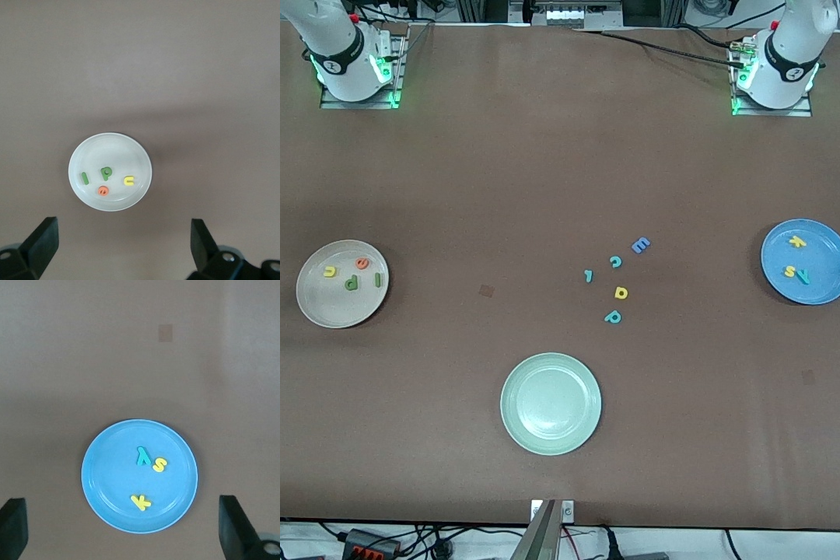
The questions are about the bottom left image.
**Question:** Not the length, the width: how wide is the blue plate near [110, 468], in metres? No need to be exact.
**Answer:** 0.20

